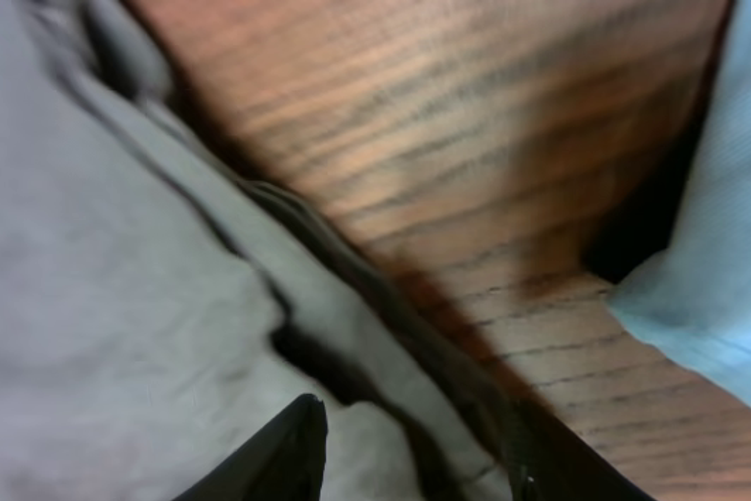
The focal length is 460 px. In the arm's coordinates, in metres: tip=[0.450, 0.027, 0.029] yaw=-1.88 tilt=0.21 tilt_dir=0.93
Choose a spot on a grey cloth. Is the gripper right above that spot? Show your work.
Grey cloth: pixel (143, 282)
Going straight down, the gripper lands at: (436, 344)
Error right in the picture ≈ -0.087 m
Error up in the picture ≈ 0.010 m
Picture right, in the arm's axes = (cos(yaw), sin(yaw)) = (cos(-1.88), sin(-1.88)) = (-0.304, -0.953)
Picture up, in the arm's axes = (-sin(yaw), cos(yaw)) = (0.953, -0.304)
Move = error right × picture right + error up × picture up = -0.087 × (-0.304, -0.953) + 0.010 × (0.953, -0.304) = (0.036, 0.080) m
New position = tip + move = (0.450, 0.027) + (0.036, 0.080) = (0.486, 0.107) m
Length of the move = √(0.036² + 0.080²) = 0.088 m
Lined up (within 0.02 m)? 0.088 ≥ 0.02, so no
